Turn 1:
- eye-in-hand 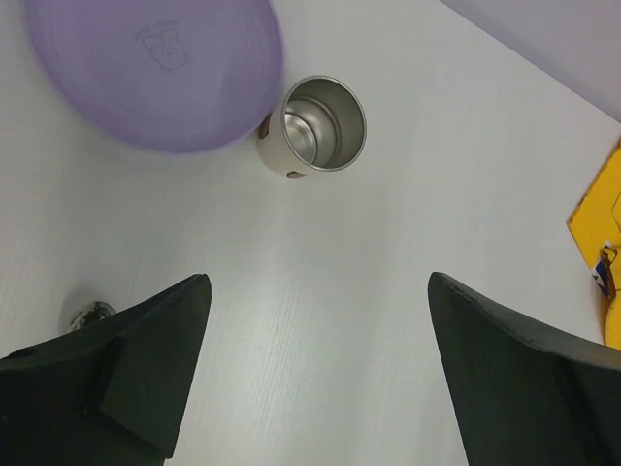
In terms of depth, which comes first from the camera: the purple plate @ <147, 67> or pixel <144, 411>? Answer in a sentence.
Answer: Pixel <144, 411> is the nearer one.
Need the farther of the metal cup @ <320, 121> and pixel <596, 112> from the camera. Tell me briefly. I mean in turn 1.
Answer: Probably pixel <596, 112>.
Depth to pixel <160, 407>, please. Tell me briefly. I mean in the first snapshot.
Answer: 104 millimetres or so.
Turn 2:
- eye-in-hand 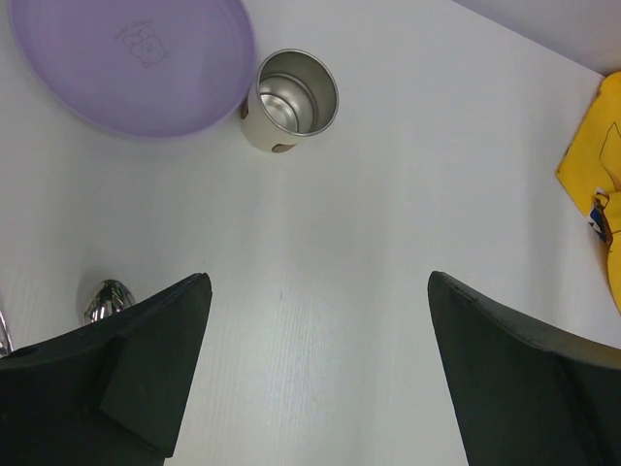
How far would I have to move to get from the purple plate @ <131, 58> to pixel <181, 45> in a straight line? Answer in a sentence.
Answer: That's roughly 49 millimetres.
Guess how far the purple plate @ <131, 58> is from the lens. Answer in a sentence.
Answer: The camera is 349 millimetres from the purple plate @ <131, 58>.
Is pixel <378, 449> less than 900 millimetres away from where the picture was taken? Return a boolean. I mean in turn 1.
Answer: True
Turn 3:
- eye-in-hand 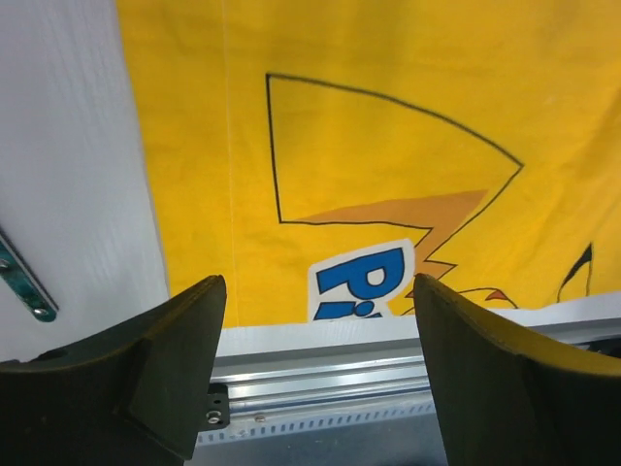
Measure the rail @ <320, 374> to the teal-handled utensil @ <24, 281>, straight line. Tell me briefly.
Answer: Looks like 251 millimetres.
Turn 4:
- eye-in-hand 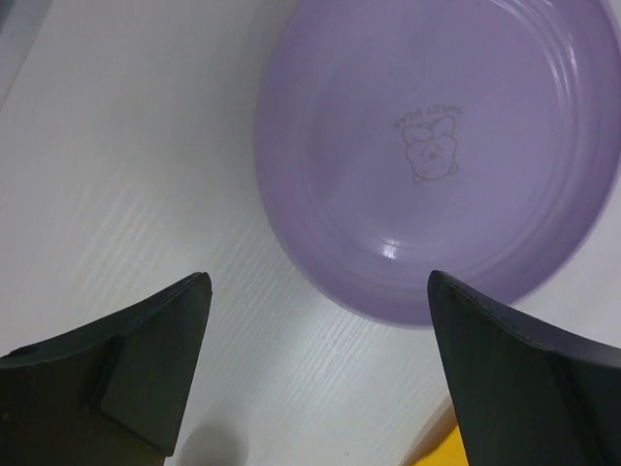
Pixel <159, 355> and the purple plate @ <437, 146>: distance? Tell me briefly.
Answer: Estimated: 174 millimetres.
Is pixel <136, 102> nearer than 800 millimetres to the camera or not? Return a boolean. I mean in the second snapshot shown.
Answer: True
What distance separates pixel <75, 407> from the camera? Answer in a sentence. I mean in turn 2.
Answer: That's 69 millimetres.
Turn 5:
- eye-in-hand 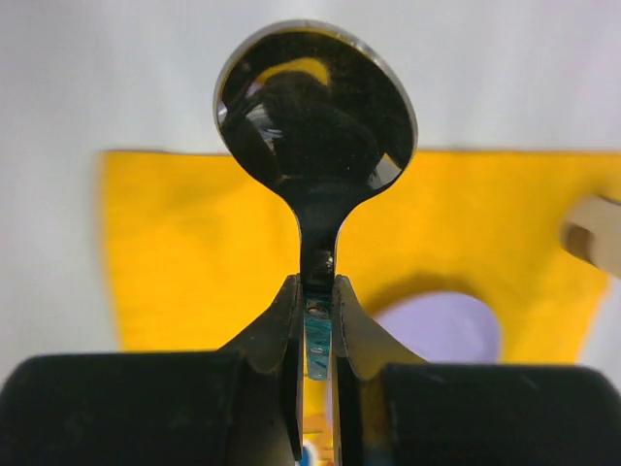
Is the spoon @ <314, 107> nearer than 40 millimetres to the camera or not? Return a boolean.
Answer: False
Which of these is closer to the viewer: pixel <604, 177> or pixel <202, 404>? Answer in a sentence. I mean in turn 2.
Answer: Pixel <202, 404> is nearer the lens.
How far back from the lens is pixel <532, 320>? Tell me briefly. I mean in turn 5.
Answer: Roughly 450 millimetres.
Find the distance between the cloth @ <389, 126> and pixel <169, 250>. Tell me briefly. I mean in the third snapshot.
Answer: approx 146 millimetres
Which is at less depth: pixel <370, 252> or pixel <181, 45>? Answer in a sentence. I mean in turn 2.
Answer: Pixel <181, 45> is nearer the lens.
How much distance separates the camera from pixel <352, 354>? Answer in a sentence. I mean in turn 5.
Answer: The camera is 72 millimetres from pixel <352, 354>.
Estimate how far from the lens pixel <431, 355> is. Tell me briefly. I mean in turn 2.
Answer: About 466 millimetres from the camera.
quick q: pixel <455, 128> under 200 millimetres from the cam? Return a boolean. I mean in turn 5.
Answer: False
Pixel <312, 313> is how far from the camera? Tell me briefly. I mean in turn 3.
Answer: 297 millimetres from the camera.
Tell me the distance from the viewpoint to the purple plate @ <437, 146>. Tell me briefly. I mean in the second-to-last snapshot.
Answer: Somewhere near 210 millimetres.
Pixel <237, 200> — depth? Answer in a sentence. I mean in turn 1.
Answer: Its depth is about 356 millimetres.
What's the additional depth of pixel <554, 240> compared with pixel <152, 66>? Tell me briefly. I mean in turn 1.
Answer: Looks like 250 millimetres.
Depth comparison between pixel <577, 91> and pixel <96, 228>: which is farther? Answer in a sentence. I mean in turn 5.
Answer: That's pixel <577, 91>.
